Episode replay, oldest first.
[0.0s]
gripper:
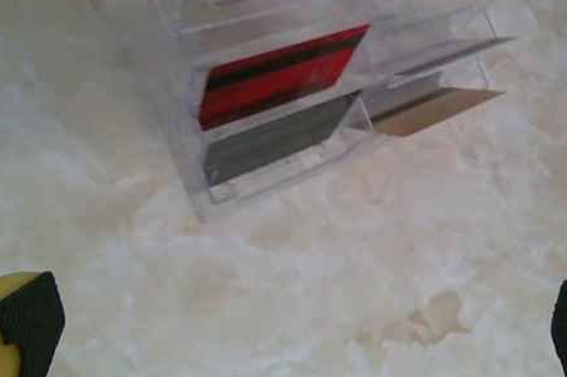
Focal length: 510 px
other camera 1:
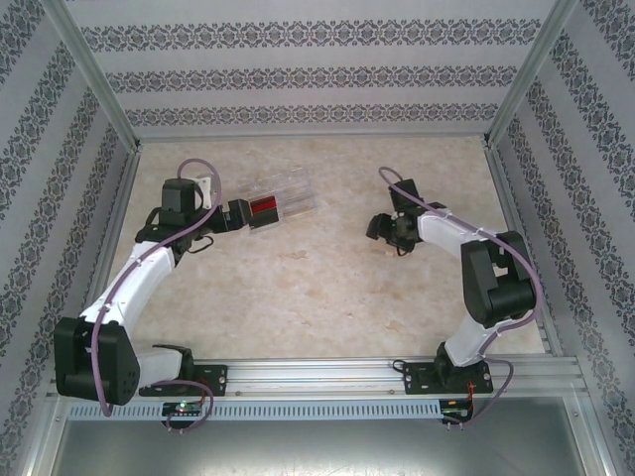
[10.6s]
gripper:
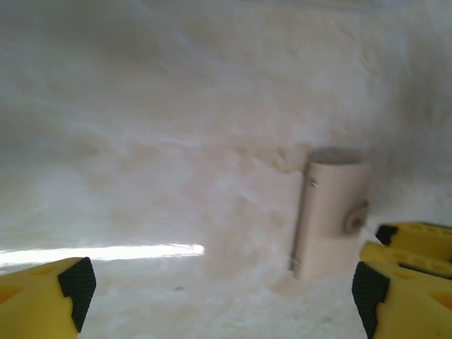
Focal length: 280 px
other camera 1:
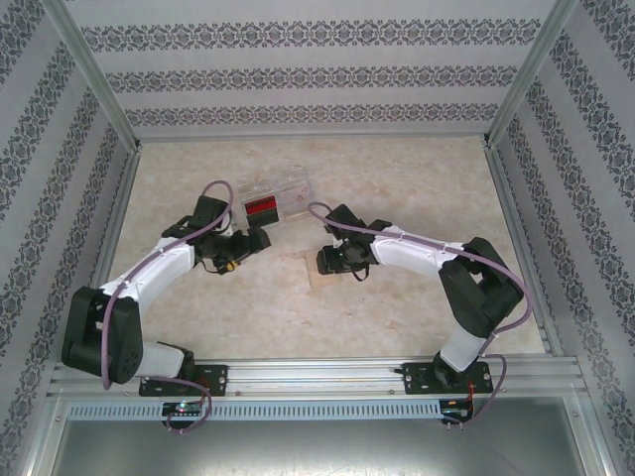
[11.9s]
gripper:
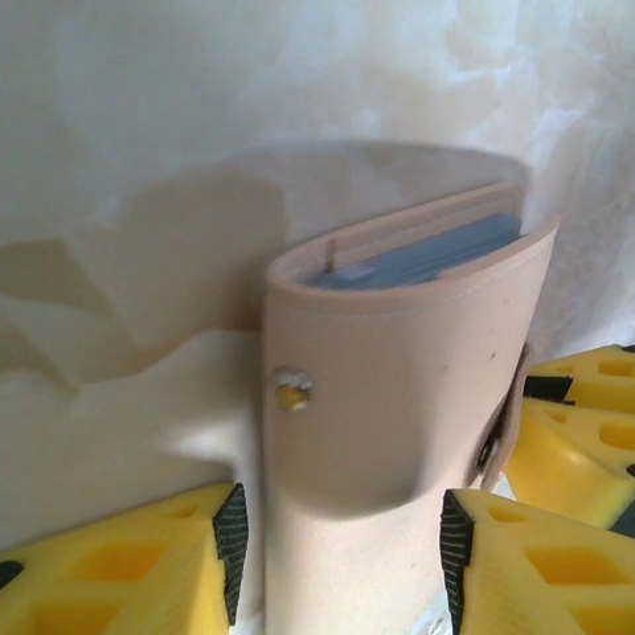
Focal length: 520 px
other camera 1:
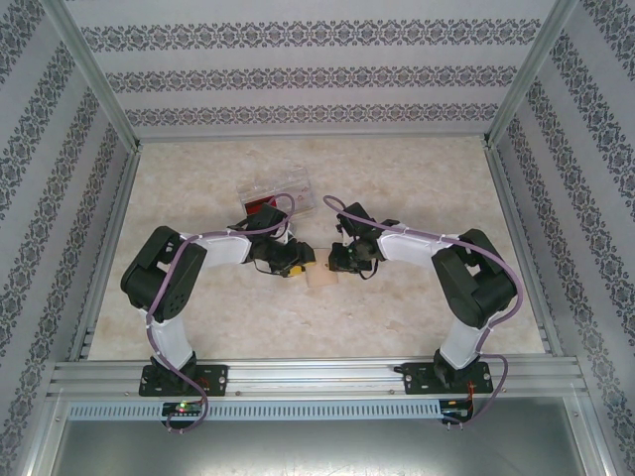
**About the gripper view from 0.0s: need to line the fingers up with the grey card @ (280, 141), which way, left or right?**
Left, as far as I can tell.

